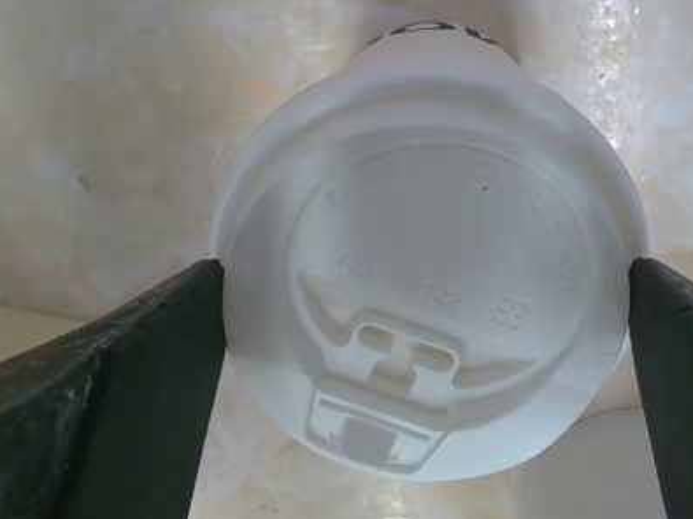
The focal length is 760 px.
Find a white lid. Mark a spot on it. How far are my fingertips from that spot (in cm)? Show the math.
Where the fingertips would meet: at (427, 275), depth ≈ 14.9 cm
White lid: at (428, 234), depth ≈ 14.1 cm
Ahead = object depth − fingertip depth = 14.1 − 14.9 = -0.8 cm
Right of the fingertips ≈ 0.0 cm
Down from the fingertips ≈ -0.9 cm
Total distance = √(ahead² + right² + down²) = √((-0.8)² + 0.0² + (-0.9)²) = 1.2 cm
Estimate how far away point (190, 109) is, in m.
0.257
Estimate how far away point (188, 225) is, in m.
0.275
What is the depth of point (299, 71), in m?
0.251
